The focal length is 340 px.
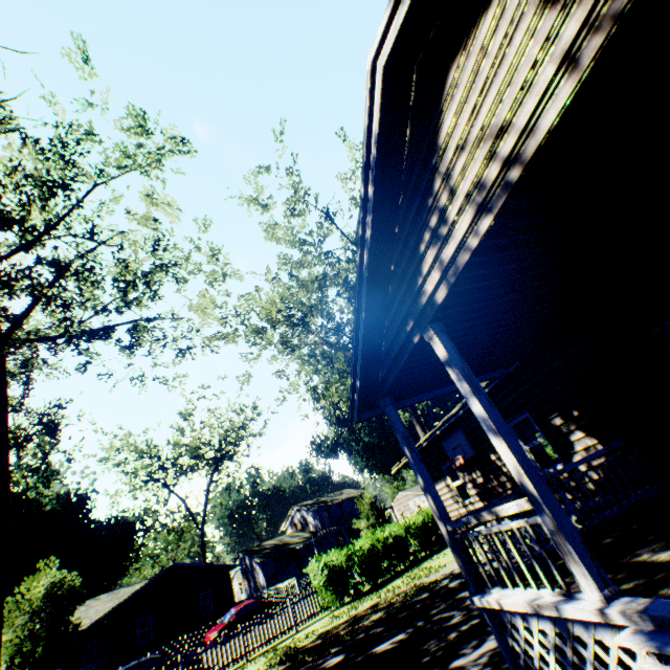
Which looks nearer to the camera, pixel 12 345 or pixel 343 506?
pixel 12 345

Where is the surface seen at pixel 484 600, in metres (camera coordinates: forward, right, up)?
(4.83, 2.15, -3.83)

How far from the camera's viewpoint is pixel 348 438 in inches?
2045

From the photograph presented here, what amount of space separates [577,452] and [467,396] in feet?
21.1

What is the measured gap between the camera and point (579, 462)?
22.4 ft

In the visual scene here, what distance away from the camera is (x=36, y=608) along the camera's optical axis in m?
21.0

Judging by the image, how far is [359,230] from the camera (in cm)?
496

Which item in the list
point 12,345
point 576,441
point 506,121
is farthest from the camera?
point 12,345

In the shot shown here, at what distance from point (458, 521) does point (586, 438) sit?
5159 mm

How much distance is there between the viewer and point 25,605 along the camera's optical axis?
66.7ft

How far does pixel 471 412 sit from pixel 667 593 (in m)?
9.09

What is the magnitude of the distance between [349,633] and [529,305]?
12.2 m

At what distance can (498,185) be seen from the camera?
3326 millimetres

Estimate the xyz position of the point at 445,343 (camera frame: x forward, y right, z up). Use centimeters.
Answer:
(473, 156, -13)

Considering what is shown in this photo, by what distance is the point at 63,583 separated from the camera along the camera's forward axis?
21938mm

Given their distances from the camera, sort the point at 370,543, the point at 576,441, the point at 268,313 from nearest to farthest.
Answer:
the point at 576,441 → the point at 370,543 → the point at 268,313

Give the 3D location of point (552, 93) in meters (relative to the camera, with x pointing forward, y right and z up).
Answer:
(2.70, 1.75, 1.94)

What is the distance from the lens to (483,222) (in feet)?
11.8

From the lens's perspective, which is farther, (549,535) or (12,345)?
(12,345)

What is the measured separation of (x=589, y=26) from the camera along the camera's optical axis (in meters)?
2.38

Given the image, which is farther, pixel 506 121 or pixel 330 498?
pixel 330 498

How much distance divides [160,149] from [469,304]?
50.2 ft

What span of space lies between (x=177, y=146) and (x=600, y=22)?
634 inches
